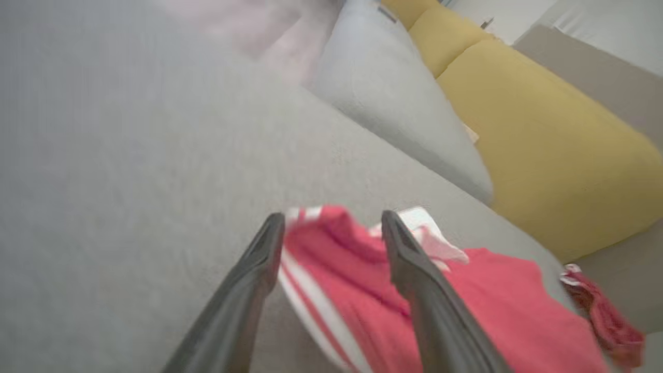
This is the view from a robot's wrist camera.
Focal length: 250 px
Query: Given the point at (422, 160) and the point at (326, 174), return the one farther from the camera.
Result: point at (422, 160)
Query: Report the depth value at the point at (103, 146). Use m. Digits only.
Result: 0.145
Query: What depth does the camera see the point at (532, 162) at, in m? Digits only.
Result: 0.726
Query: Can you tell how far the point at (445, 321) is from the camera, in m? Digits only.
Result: 0.061
